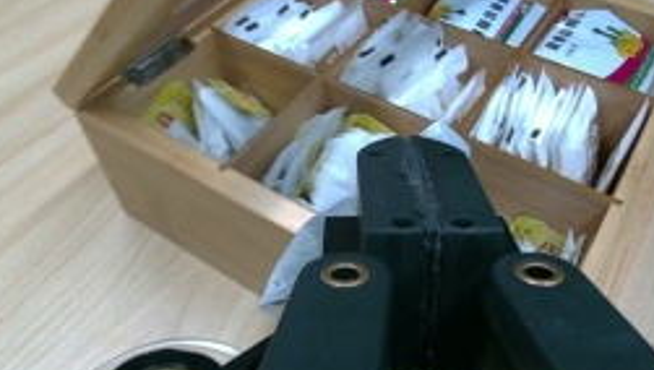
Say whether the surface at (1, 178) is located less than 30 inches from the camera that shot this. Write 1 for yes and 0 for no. 1
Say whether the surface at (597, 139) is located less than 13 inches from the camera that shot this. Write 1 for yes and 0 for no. 1
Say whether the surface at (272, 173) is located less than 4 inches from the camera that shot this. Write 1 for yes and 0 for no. 0
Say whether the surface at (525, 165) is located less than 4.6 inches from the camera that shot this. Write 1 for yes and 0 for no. 0
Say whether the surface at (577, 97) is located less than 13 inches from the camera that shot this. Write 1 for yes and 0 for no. 1
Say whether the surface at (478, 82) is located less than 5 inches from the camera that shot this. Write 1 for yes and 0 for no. 0
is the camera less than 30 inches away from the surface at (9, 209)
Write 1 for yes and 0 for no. 1
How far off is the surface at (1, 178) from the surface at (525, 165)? 11.2 inches
